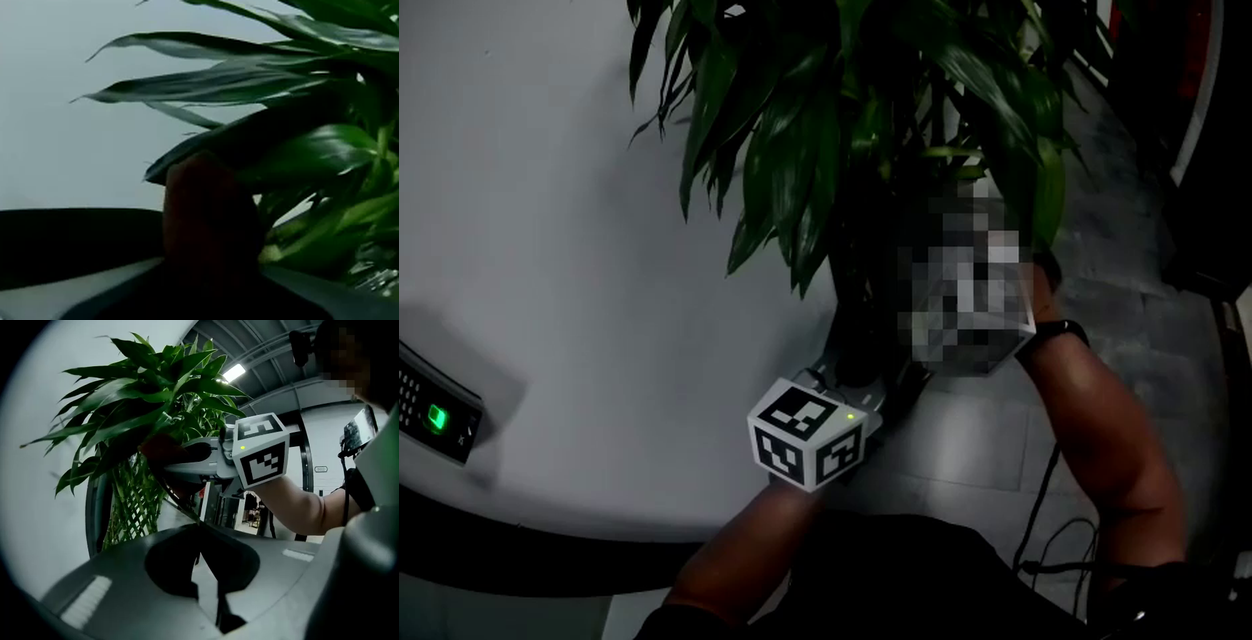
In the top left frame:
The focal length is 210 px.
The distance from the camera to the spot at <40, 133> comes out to 0.384 m.
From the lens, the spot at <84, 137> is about 0.381 m away.
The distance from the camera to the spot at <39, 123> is 0.377 m.
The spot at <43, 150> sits 0.398 m from the camera.
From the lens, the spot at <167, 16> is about 0.329 m away.
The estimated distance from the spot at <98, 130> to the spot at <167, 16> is 0.251 m.
